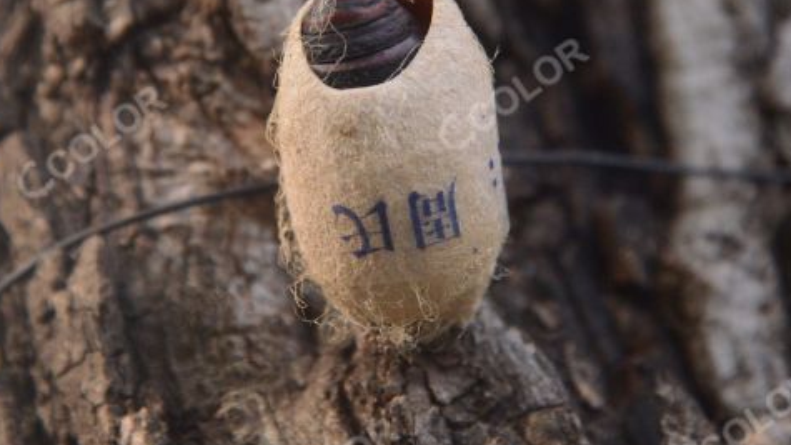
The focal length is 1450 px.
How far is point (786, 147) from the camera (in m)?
0.18
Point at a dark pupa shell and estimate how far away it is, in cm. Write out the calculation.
Position in the image: (358, 34)
Endpoints: (305, 15), (417, 50)
Size in the image = sqrt((417 - 305)**2 + (50 - 15)**2) = 117 px
Physical size ~ 1.0 cm
Distance = focal length * physical size / size in the image = 1450 * 1.0 / 117 = 12.4 cm
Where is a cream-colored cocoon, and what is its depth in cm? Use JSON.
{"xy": [393, 177], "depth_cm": 12.5}
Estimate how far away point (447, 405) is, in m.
0.14
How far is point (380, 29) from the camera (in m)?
0.13
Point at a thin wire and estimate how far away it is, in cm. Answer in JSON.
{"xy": [267, 189], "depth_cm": 15.5}
